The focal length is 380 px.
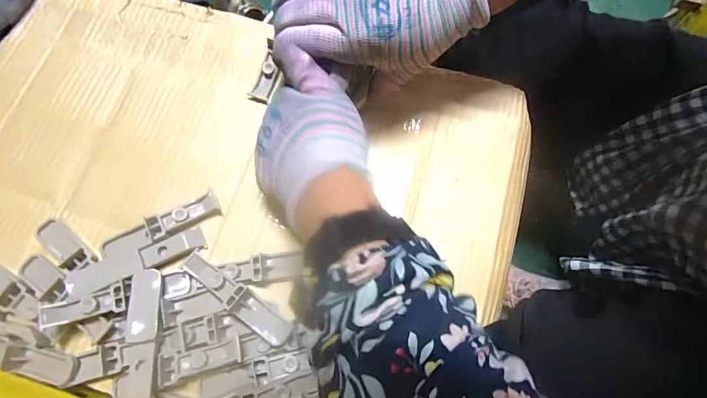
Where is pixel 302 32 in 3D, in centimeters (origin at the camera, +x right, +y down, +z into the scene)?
(-3.6, -11.7, 26.6)

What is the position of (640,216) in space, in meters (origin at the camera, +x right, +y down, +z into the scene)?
(0.253, 0.015, 0.333)

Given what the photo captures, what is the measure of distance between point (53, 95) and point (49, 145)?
0.164 ft

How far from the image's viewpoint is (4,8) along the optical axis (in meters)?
0.368

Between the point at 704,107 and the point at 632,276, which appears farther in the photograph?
the point at 704,107

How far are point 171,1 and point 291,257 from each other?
0.937ft

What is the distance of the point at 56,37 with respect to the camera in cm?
36.3

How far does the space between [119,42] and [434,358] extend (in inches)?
15.86

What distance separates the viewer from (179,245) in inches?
12.13

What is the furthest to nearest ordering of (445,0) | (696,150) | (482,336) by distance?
(696,150) > (445,0) > (482,336)

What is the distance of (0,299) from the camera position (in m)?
0.287

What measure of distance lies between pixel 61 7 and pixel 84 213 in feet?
0.706

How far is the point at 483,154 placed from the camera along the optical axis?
349 mm

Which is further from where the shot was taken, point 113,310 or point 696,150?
point 696,150

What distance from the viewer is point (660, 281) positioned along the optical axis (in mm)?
292

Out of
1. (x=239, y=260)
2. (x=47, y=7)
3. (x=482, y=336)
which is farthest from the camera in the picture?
(x=47, y=7)

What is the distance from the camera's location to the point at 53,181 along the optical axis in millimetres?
328

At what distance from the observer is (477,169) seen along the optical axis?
0.349 meters

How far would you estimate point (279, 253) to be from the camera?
0.308 m

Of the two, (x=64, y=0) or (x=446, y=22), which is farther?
(x=64, y=0)

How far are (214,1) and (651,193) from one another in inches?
28.54

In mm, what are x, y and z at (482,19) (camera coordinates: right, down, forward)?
(93, -130, 274)

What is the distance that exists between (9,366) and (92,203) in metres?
0.131
